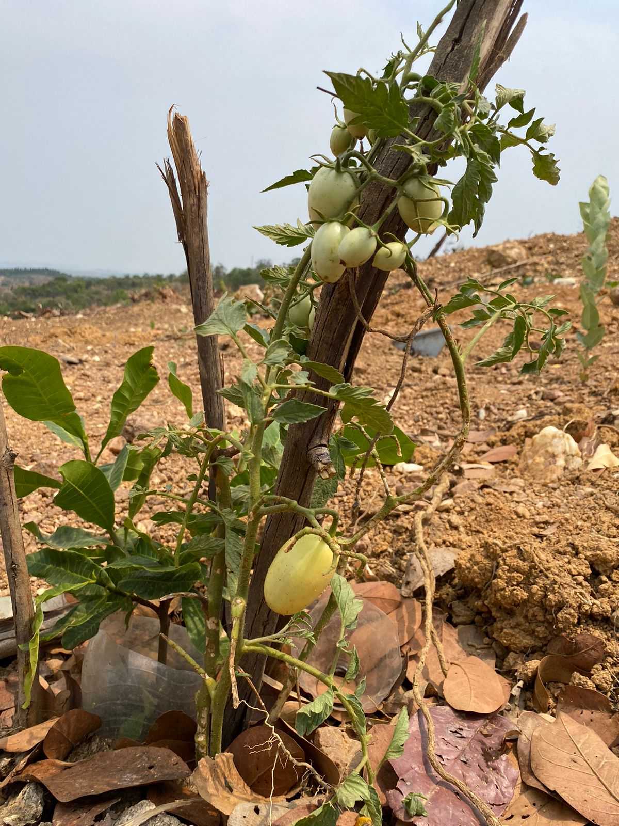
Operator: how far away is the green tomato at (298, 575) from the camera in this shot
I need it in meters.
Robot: Close to 0.598 meters.
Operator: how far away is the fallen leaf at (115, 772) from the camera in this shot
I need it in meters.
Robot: Close to 0.718 meters.
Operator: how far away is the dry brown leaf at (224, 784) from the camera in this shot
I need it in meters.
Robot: Close to 0.679 meters.
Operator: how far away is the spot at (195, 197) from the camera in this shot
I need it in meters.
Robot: Close to 0.795 meters.
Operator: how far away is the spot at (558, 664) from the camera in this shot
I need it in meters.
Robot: Close to 0.857 meters.
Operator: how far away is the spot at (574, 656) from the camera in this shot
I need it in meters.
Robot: Close to 0.858 meters.
